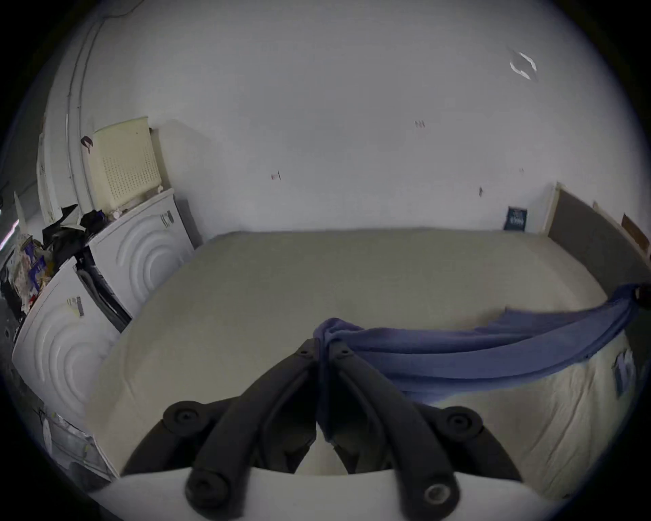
the surface at (369, 218) camera distance: 86.2 cm.
depth at the surface at (203, 277): 64.7 cm.
the surface at (317, 117) camera depth: 64.4 cm.
viewer distance to the surface at (364, 165): 73.1 cm.
the surface at (349, 111) depth estimate: 61.0 cm.
